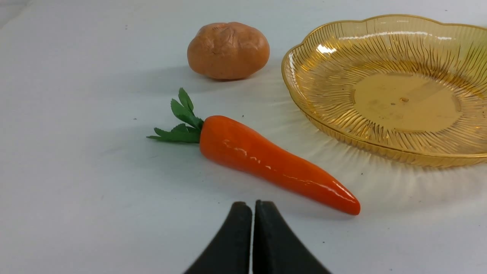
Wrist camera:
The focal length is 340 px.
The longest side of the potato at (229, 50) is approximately 9.2 centimetres.
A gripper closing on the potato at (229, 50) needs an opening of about 6.1 centimetres.
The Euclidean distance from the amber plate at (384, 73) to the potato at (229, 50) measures 17.9 centimetres.
